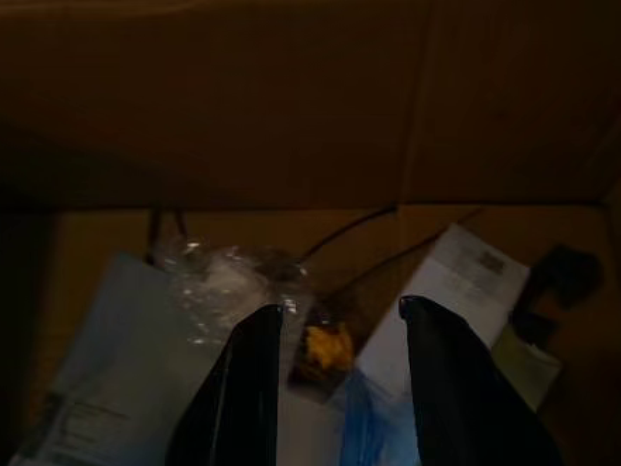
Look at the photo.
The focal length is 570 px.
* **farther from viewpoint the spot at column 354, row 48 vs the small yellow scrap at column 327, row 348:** The small yellow scrap at column 327, row 348
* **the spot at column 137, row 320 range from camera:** 31.2 centimeters
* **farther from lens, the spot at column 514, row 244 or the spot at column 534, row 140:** The spot at column 514, row 244
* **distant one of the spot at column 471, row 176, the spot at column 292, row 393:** The spot at column 471, row 176
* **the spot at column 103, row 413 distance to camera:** 29.2 centimeters
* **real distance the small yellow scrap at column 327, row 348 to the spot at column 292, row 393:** 2.8 centimeters
